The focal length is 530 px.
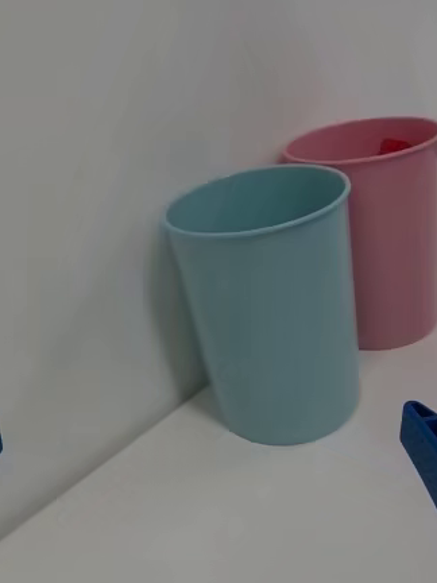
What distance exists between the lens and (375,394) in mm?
542

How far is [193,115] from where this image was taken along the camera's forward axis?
51.0 centimetres

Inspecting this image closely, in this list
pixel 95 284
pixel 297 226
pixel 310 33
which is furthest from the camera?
pixel 310 33

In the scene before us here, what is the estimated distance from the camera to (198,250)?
0.419 m

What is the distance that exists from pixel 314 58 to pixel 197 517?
50.0 centimetres

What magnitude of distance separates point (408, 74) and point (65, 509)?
27.16 inches

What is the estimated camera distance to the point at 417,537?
0.402 metres

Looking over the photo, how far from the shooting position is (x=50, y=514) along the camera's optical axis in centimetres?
49.5

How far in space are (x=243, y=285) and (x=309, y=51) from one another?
1.076ft

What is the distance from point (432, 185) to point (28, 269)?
0.395m

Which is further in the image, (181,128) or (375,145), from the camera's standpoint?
(375,145)

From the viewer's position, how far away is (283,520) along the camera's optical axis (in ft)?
1.443

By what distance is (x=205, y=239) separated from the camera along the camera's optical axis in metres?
0.409

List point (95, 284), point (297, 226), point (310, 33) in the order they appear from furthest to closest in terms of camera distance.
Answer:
point (310, 33) > point (95, 284) > point (297, 226)

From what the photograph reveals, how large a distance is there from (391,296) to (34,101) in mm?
396

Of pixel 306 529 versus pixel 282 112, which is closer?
pixel 306 529

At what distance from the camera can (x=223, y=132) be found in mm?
540

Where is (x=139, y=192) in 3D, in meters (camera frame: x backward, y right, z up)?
(-0.490, -0.074, 0.093)

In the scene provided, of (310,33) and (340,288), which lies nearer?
(340,288)

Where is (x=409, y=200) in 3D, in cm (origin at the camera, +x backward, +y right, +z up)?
(-51.8, 18.6, 8.9)

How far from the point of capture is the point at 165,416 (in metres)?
0.585

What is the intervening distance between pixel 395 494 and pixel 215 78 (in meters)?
0.410

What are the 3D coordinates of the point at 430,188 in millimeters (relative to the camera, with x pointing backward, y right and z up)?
(-532, 213, 104)
